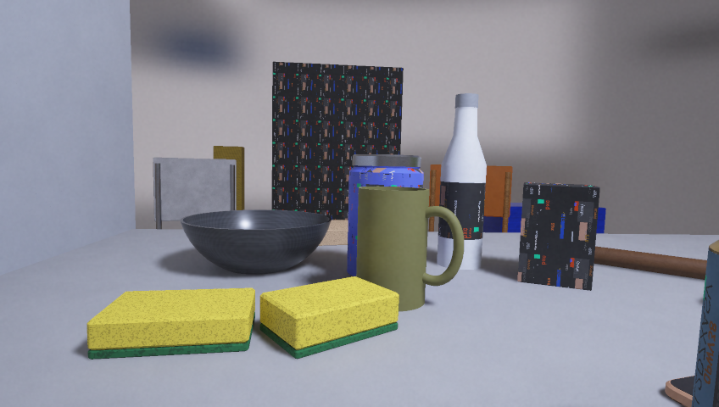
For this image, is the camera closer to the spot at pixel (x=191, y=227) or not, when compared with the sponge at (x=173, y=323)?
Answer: no
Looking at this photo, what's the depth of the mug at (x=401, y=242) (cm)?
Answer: 38.0
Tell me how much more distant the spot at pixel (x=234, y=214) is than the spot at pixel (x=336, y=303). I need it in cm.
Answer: 29.5
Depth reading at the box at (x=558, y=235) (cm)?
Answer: 47.6
